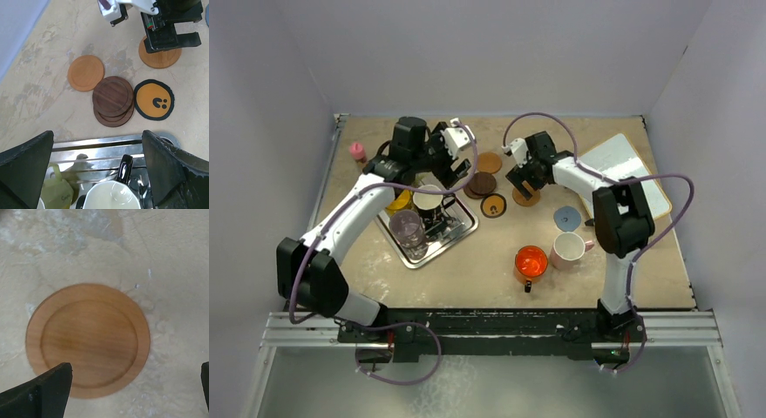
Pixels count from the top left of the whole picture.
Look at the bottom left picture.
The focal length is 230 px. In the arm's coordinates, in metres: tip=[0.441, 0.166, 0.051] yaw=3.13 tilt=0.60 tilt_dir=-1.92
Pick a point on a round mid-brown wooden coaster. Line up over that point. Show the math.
Round mid-brown wooden coaster: pixel (87, 341)
Going straight down, the gripper lands at: (128, 351)
Error right in the picture ≈ -0.029 m
Error up in the picture ≈ 0.011 m
Picture right, in the arm's axes = (cos(yaw), sin(yaw)) = (cos(3.13), sin(3.13)) = (-1.000, 0.012)
Picture up, in the arm's axes = (-sin(yaw), cos(yaw)) = (-0.012, -1.000)
Move = error right · picture right + error up · picture up = -0.029 · (-1.000, 0.012) + 0.011 · (-0.012, -1.000) = (0.029, -0.011) m
Goal = tip + move = (0.441, 0.166) + (0.029, -0.011) = (0.470, 0.155) m
Length of the move = √(0.029² + (-0.011)²) = 0.031 m
Lined up before moving (within 0.02 m)? 0.031 ≥ 0.02, so no
